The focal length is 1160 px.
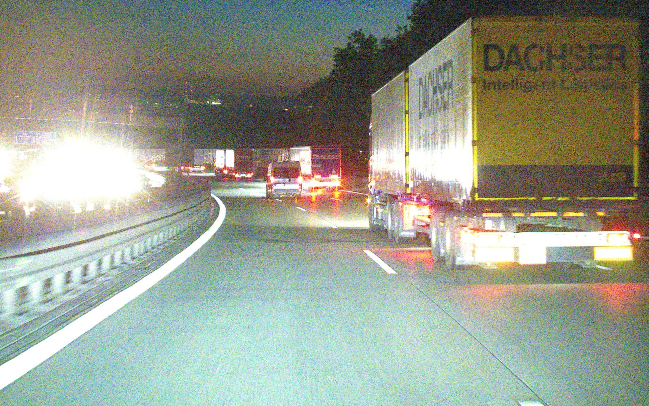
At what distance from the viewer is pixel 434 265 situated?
21466 millimetres

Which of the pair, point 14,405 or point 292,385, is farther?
point 292,385

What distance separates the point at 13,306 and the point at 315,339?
4.47m

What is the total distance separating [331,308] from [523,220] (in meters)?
4.14

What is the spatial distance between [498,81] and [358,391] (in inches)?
331

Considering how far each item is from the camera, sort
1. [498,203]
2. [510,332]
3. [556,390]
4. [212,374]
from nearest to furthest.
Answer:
1. [556,390]
2. [212,374]
3. [510,332]
4. [498,203]

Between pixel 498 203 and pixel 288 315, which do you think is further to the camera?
pixel 498 203

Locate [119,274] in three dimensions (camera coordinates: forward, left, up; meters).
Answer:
(18.73, 3.28, -1.22)

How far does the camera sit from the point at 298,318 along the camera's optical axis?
1314 cm

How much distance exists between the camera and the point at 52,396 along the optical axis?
27.3ft

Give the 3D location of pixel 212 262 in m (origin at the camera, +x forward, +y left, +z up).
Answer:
(22.22, 2.12, -1.21)

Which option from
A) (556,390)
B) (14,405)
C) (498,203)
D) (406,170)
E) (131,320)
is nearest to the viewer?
(14,405)

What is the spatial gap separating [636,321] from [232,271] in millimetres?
8984

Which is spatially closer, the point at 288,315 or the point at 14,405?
the point at 14,405

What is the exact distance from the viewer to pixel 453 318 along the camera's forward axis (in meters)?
13.1

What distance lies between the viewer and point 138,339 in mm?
11325

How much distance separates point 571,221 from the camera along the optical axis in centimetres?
1946

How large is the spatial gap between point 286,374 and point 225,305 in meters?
5.26

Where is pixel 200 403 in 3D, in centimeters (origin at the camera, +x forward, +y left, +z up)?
(801, 84, -141)

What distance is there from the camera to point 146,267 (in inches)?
826

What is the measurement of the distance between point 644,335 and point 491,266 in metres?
6.62

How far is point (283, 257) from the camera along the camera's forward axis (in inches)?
923

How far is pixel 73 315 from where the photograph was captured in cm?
1365
